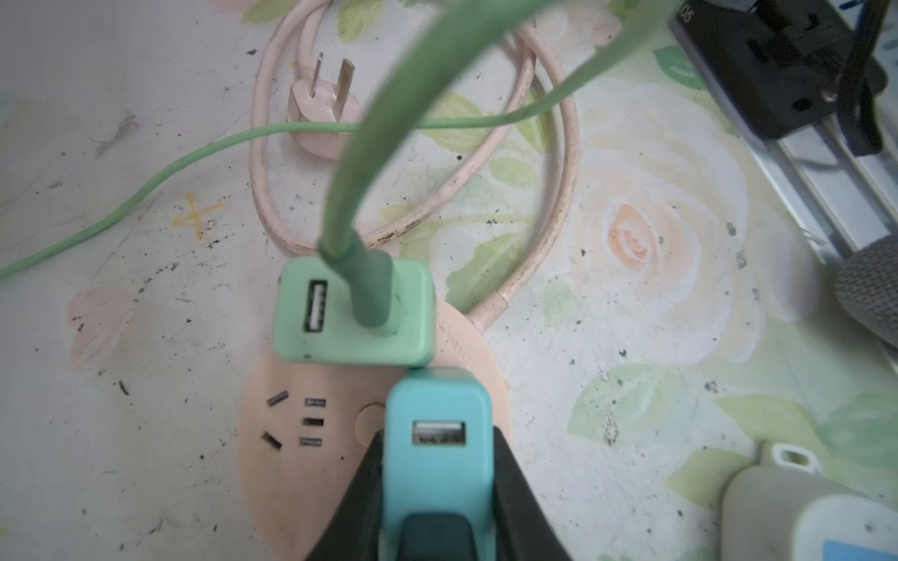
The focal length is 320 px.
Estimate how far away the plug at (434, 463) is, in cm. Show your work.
Real size ≈ 2.6 cm
Endpoints: (382, 463), (494, 463)
Apparent size = 494 − 382 = 112 px
Depth = focal length × real size ÷ apparent size = 320 × 2.6 ÷ 112 = 7.4 cm
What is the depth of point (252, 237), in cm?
16.2
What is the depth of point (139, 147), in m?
0.174
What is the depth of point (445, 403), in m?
0.076
